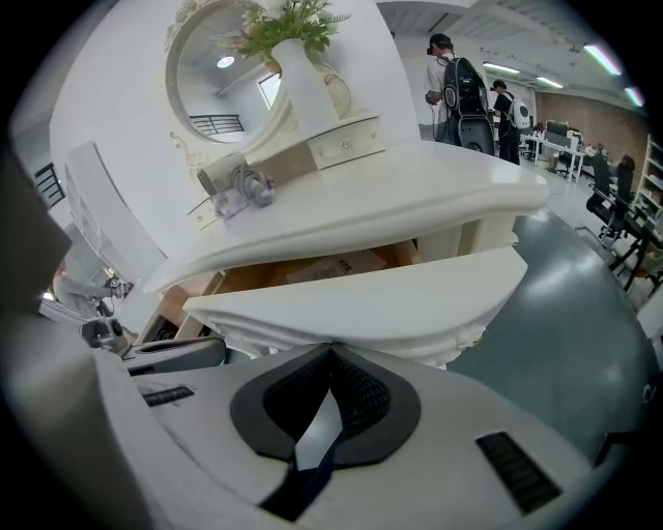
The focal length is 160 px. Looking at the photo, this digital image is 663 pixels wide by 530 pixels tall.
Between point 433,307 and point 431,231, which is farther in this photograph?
point 431,231

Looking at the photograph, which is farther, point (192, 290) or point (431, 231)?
point (192, 290)

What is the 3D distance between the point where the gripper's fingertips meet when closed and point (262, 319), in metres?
0.05

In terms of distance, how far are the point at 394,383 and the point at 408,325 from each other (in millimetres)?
40

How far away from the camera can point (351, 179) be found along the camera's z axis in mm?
206

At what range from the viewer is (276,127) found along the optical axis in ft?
1.18

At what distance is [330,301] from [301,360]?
0.144ft

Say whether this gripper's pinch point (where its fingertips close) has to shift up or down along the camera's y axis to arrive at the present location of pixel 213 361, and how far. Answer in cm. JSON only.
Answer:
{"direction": "down", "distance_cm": 4.9}

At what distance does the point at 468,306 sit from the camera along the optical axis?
7.9cm

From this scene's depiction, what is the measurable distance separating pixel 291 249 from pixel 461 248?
0.648ft

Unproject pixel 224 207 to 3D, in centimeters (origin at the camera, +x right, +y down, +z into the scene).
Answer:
(-25.3, -13.3, 31.5)

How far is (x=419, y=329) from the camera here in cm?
8.3

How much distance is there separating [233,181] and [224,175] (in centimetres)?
4.7

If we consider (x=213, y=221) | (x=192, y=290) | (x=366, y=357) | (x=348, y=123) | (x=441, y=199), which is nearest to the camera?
(x=366, y=357)

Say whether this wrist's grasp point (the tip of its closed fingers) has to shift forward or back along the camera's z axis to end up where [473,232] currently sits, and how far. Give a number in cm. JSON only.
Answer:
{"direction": "forward", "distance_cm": 2.9}

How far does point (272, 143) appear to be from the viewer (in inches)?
15.49

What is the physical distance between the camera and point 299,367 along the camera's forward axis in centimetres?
6.9

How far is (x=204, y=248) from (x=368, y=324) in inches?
11.63

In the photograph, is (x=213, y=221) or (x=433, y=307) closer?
(x=433, y=307)

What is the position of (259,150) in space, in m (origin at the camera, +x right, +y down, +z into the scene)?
(-0.228, -0.359, 0.406)

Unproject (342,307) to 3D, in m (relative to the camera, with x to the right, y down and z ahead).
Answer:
(0.007, 0.030, 0.104)

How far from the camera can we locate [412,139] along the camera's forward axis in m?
0.37

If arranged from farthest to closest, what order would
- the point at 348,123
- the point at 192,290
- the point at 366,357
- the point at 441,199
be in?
the point at 192,290 → the point at 348,123 → the point at 441,199 → the point at 366,357

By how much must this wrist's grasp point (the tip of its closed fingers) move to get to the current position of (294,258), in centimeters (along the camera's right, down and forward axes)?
(-2.9, -5.8, 4.3)

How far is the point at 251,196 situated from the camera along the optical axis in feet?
0.87

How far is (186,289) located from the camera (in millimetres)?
395

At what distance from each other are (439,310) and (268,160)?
17.84 inches
